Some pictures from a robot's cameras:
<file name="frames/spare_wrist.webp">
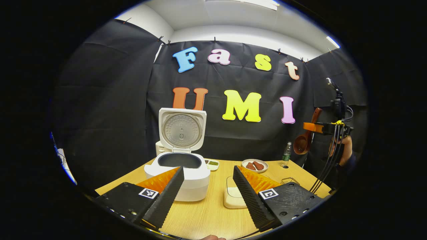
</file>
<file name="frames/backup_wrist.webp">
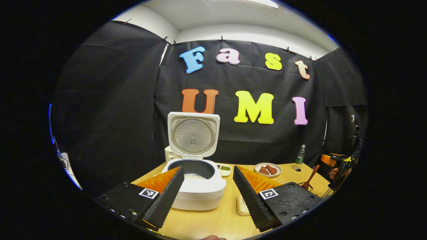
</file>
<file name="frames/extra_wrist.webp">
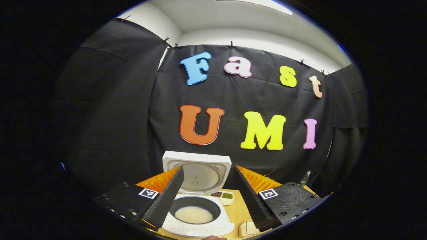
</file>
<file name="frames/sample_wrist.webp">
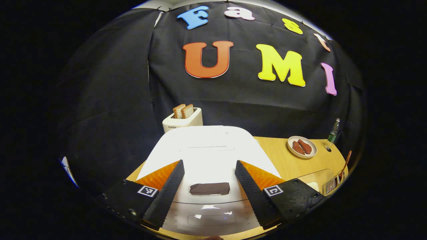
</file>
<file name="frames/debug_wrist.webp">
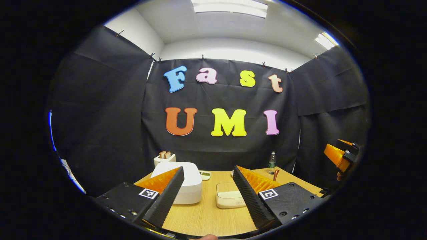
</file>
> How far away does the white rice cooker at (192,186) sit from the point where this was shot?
About 34.2cm.
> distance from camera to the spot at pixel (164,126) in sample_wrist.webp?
37.6cm from the camera.
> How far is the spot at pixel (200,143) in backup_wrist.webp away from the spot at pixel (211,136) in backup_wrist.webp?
Approximately 6.8cm.
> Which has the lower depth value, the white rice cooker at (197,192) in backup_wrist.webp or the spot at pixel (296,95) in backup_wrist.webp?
The white rice cooker at (197,192) in backup_wrist.webp is in front.
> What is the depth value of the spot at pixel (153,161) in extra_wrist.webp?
I'd estimate 75.1cm.
